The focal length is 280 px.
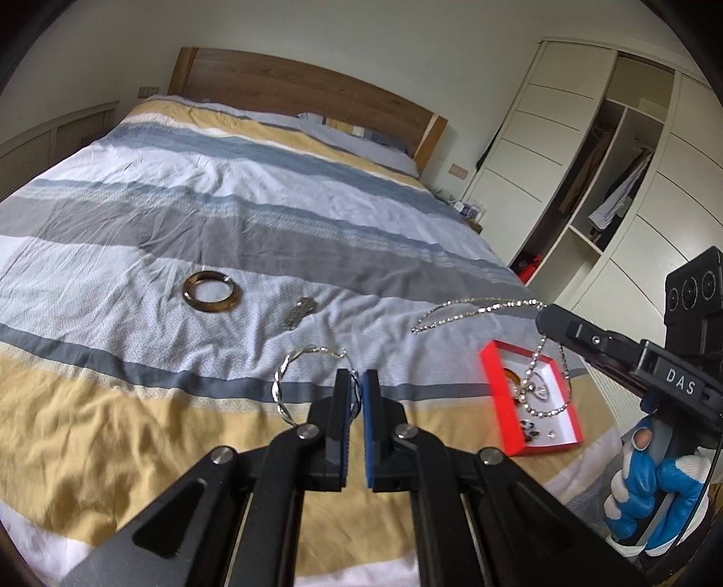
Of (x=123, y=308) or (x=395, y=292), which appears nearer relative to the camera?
(x=123, y=308)

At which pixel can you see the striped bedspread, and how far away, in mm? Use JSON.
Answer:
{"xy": [316, 203], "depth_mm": 669}

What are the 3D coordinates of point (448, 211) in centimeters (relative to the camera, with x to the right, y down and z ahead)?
(42.4, -43.7, 120.1)

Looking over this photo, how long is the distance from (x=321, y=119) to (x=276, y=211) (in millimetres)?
1230

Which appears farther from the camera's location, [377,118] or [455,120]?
[455,120]

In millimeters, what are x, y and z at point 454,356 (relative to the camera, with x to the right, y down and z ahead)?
(156, 84, 425)

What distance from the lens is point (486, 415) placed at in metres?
0.356

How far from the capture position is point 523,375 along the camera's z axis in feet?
1.508

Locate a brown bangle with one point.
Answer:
(211, 290)

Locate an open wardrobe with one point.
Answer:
(601, 181)

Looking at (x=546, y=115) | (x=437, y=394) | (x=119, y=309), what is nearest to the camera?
(x=119, y=309)

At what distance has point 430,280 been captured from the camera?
1.886ft

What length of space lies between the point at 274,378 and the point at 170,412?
0.115 meters

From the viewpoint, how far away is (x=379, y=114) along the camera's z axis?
148.9 cm

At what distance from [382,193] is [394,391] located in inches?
33.79

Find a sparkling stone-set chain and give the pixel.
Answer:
[479, 310]

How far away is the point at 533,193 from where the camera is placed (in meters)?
1.432

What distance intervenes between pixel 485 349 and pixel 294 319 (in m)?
0.325

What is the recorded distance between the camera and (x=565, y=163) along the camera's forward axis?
118.7 cm

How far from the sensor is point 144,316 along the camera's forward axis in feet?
0.817

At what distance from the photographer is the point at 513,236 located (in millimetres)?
1596

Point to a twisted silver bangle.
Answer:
(284, 384)

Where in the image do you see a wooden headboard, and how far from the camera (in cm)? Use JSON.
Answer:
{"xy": [294, 86], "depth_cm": 126.0}
